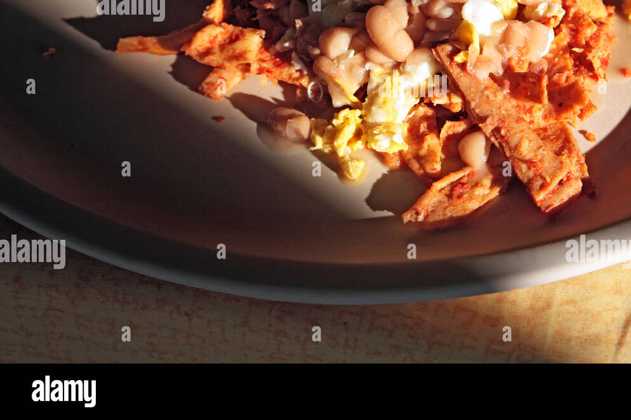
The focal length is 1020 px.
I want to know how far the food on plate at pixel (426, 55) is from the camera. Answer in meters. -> 0.315
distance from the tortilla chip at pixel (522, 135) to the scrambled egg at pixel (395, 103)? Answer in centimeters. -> 4.1
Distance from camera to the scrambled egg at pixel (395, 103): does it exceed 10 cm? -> Yes
